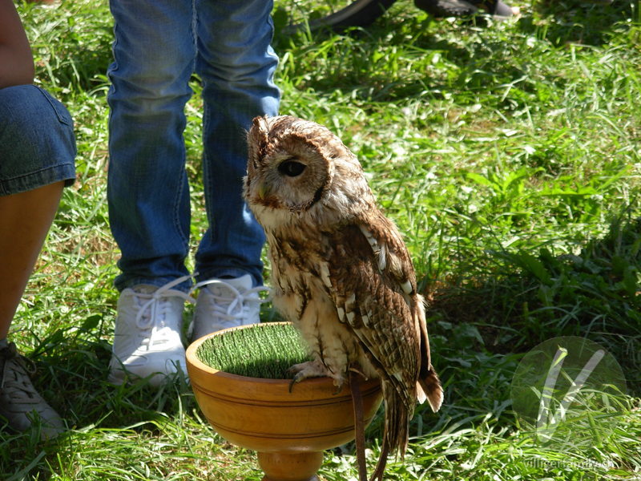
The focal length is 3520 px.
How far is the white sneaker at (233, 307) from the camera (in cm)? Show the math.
Opposite edges: (193, 312), (266, 291)
Actual size across the view ≈ 8.9 cm
Apparent size = √((266 − 193)² + (312 − 291)²) = 76 px
Depth = focal length × actual size ÷ apparent size = 3520 × 8.9 ÷ 76 = 412.2 cm
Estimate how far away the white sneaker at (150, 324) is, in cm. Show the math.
Opposite edges: (151, 285), (151, 385)
Actual size across the view ≈ 11.7 cm
Apparent size = 385 − 285 = 100 px
Depth = focal length × actual size ÷ apparent size = 3520 × 11.7 ÷ 100 = 411.8 cm
